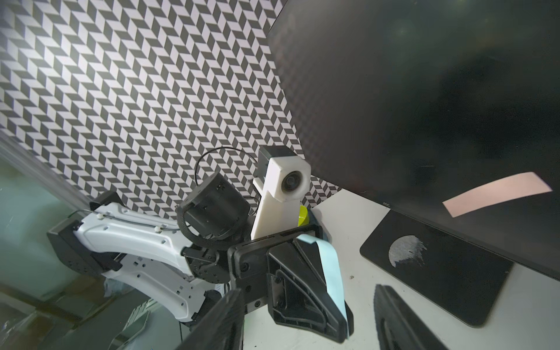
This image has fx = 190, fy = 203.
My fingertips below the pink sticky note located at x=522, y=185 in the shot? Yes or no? yes
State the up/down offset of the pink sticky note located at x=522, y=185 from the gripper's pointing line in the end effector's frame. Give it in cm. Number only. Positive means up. +1.4
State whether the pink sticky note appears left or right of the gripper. right
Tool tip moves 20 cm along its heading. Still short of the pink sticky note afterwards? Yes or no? no
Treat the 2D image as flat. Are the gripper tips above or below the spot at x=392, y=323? above
